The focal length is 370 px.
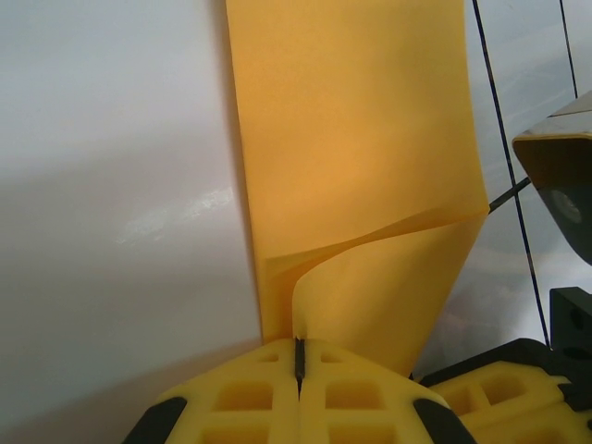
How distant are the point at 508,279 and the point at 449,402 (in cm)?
8.4

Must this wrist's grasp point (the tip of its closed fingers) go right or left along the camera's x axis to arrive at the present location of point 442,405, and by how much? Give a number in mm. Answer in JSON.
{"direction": "right", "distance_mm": 24}

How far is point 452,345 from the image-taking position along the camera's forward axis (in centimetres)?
13.8

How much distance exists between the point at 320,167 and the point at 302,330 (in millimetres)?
43

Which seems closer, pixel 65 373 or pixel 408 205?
pixel 65 373

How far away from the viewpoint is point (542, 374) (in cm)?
9.5

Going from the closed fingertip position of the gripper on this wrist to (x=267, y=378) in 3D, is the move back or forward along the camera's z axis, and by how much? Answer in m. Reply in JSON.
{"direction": "back", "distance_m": 0.022}

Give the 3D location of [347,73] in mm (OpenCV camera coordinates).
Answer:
(15, -44, 106)

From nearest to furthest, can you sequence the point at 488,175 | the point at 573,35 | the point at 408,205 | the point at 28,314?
the point at 28,314 < the point at 408,205 < the point at 488,175 < the point at 573,35

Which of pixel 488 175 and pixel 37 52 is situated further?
pixel 488 175

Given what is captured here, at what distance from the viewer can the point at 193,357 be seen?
0.266 feet

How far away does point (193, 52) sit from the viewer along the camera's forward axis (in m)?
0.083

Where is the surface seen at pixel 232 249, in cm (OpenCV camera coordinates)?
(-1.5, 0.6, 8.7)

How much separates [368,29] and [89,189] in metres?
0.093

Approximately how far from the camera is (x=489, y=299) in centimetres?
15.4

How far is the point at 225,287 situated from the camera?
0.086m

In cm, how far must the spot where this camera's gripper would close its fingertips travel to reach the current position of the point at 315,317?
1.1

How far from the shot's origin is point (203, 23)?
85 mm

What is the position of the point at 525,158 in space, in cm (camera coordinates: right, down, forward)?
(6.1, -1.7, 9.6)

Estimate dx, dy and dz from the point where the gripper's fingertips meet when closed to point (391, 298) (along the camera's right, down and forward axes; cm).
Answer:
(2.8, -1.2, 1.7)

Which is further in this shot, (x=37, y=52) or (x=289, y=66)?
(x=289, y=66)

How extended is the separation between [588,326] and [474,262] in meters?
0.046

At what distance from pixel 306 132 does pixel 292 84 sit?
0.042 ft

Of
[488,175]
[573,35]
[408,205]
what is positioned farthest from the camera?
[573,35]

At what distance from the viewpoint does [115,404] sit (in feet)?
0.235

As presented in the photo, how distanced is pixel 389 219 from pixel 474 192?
5.4 centimetres

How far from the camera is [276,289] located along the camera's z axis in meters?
0.091
